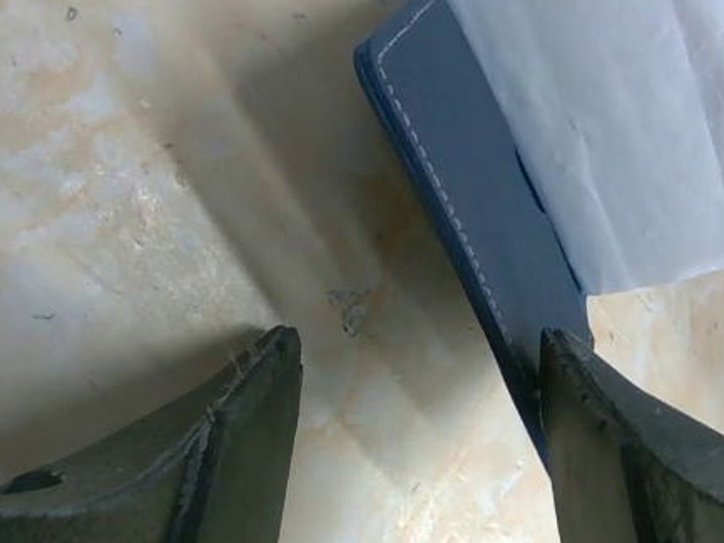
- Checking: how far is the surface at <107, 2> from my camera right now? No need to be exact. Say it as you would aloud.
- Fourteen centimetres.
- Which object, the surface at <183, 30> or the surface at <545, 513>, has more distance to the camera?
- The surface at <545, 513>.
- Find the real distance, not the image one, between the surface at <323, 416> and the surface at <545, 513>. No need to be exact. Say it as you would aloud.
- Eight centimetres.
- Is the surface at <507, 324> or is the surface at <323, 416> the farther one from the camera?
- The surface at <323, 416>.
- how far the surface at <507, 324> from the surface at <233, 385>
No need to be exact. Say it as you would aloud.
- Five centimetres.
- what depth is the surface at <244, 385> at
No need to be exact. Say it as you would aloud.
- Eleven centimetres.
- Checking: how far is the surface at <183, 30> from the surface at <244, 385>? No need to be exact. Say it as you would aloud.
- Seven centimetres.
